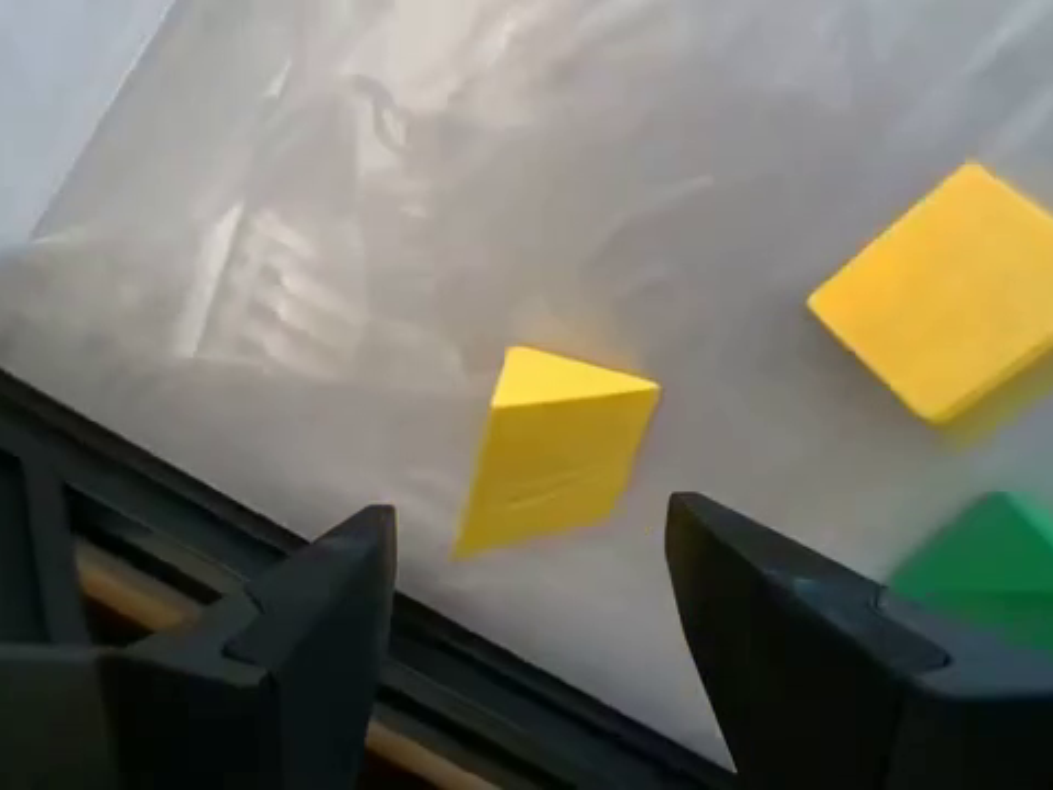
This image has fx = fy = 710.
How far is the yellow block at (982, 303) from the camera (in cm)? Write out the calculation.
Physical span ~ 2.9 cm
Opposite edges: (906, 213), (1030, 361)
Span in pixels = sqrt((1030 - 906)**2 + (361 - 213)**2) = 193 px
Depth = focal length * physical span / span in pixels = 710 * 2.9 / 193 = 10.7 cm
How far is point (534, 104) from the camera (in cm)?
12.0
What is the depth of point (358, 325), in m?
0.144
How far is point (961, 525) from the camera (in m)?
0.130
